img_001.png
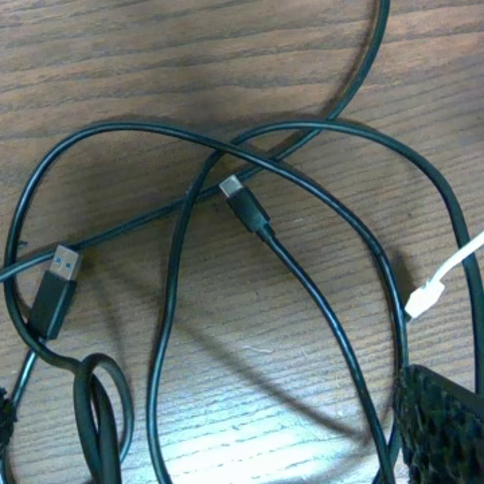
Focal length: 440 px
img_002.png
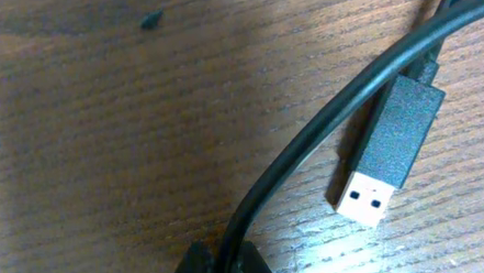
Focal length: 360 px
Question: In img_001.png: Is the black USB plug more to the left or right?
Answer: Left

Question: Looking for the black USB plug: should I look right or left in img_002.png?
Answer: Right

